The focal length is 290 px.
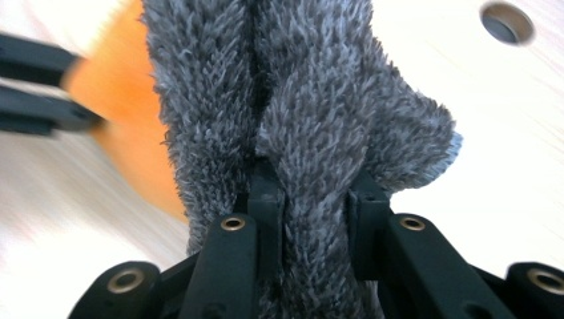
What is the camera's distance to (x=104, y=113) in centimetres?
11.9

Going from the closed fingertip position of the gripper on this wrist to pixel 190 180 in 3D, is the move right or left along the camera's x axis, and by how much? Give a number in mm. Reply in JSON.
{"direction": "left", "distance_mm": 35}

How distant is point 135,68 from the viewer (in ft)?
0.34

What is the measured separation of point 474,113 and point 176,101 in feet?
0.76

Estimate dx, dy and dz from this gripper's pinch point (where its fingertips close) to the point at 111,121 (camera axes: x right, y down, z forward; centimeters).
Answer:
(-8.1, -2.2, 0.9)

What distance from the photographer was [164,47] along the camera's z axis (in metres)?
0.07

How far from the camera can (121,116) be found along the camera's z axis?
116 millimetres

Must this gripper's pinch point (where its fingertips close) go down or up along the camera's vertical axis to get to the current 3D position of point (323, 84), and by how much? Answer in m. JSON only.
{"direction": "up", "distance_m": 0.025}

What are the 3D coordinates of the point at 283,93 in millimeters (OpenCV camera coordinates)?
(1, -17, 74)

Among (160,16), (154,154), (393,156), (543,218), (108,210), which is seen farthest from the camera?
(543,218)

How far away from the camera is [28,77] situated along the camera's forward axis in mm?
119

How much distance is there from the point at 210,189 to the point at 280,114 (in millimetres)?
30

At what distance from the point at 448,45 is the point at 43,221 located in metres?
0.32

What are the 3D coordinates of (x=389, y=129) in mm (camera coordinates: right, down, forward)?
(33, -9, 89)

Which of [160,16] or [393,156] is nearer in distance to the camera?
[160,16]

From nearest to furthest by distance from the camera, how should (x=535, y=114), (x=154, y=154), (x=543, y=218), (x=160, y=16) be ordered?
(x=160, y=16)
(x=154, y=154)
(x=543, y=218)
(x=535, y=114)

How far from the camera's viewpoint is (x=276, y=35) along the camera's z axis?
0.237 feet

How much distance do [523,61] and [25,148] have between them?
384 millimetres

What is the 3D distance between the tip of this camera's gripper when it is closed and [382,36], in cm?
18.4

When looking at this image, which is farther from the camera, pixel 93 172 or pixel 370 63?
pixel 93 172

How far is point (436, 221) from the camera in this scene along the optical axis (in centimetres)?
19.1

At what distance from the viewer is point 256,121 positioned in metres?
0.08

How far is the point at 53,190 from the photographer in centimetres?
17.5

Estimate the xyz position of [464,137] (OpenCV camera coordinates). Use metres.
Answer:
(0.137, -0.016, 0.215)

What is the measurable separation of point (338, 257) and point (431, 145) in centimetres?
4.6

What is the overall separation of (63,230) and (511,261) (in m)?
0.28
